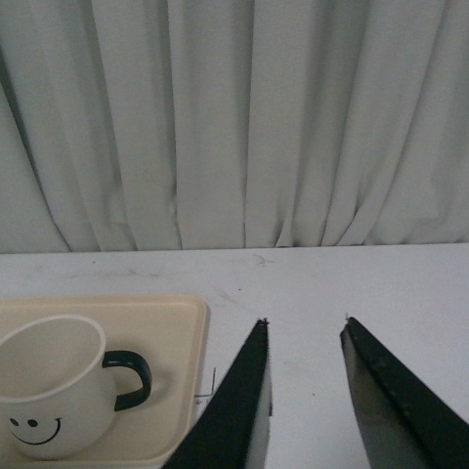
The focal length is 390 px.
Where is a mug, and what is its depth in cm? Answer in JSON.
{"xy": [47, 380], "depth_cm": 38.4}
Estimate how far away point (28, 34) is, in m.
0.432
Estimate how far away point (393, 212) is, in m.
0.581
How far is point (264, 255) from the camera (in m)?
0.607
